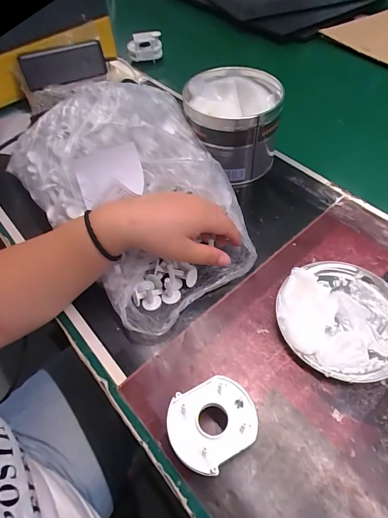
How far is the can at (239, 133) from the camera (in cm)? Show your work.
Endpoints: (233, 66), (233, 186)
Actual size ≈ 16.8 cm
Size in the image = 186 - 66 = 120 px
Focal length ≈ 340 px
Distance = focal length × actual size / size in the image = 340 × 16.8 / 120 = 47.6 cm
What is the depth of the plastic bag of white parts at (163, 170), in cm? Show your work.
Endpoints: (67, 97), (209, 291)
Actual size ≈ 27.9 cm
Size in the image = √((209 - 67)² + (291 - 97)²) = 240 px
Distance = focal length × actual size / size in the image = 340 × 27.9 / 240 = 39.5 cm
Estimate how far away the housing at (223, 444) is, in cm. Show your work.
Endpoints: (216, 375), (216, 476)
Actual size ≈ 8.4 cm
Size in the image = 476 - 375 = 101 px
Distance = focal length × actual size / size in the image = 340 × 8.4 / 101 = 28.3 cm
